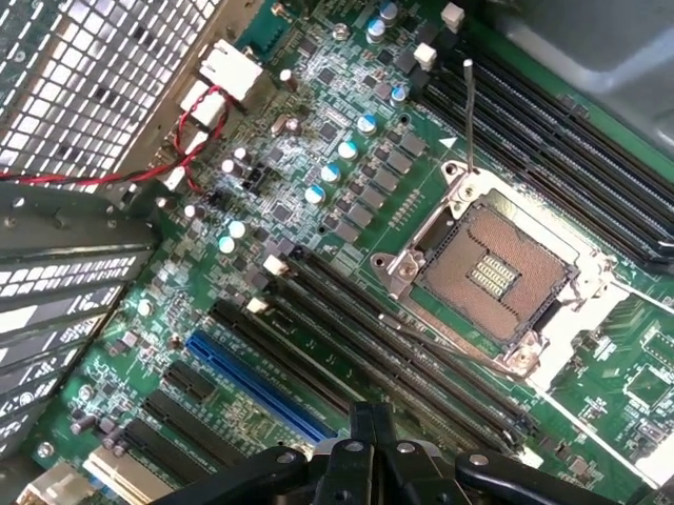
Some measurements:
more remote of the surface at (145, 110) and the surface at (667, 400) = The surface at (667, 400).
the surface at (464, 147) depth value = 199 millimetres.
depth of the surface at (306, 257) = 202 millimetres.
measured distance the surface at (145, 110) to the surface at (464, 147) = 144 millimetres.
